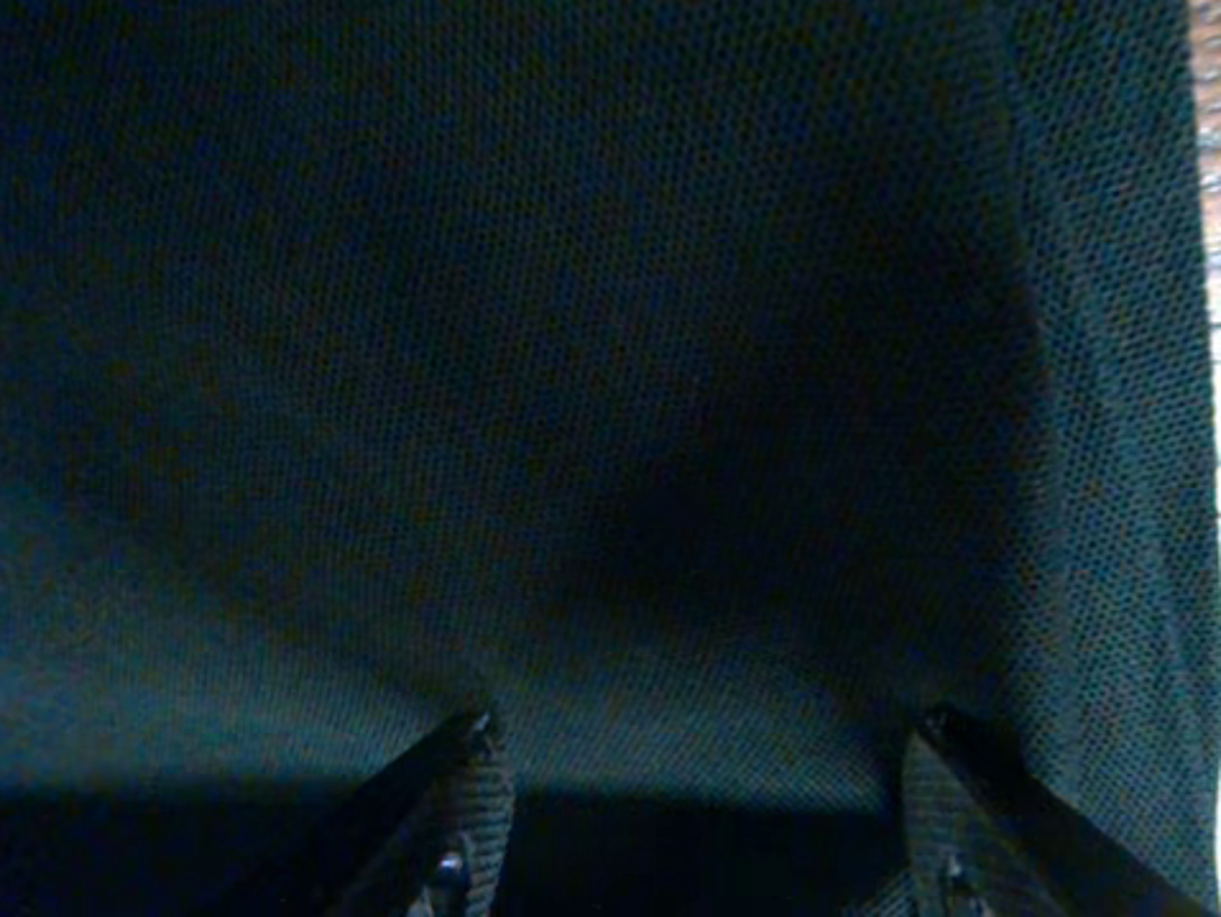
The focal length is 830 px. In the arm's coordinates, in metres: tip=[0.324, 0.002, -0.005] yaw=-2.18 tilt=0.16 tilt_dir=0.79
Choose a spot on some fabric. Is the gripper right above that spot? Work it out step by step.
Fabric: at (565, 363)
Going straight down, the gripper lands at: (706, 733)
Error right in the image ~ -0.015 m
Error up in the image ~ 0.044 m
Image right, in the arm's axes = (cos(yaw), sin(yaw)) = (cos(-2.18), sin(-2.18)) = (-0.572, -0.820)
Image up, in the arm's axes = (-sin(yaw), cos(yaw)) = (0.820, -0.572)
Move = error right * image right + error up * image up = -0.015 * (-0.572, -0.820) + 0.044 * (0.820, -0.572) = (0.045, -0.013) m
New position = tip + move = (0.324, 0.002) + (0.045, -0.013) = (0.369, -0.011) m
Distance to move = sqrt(0.045**2 + (-0.013)**2) = 0.047 m
Lined up (within 0.02 m)? 0.047 >= 0.02, so no
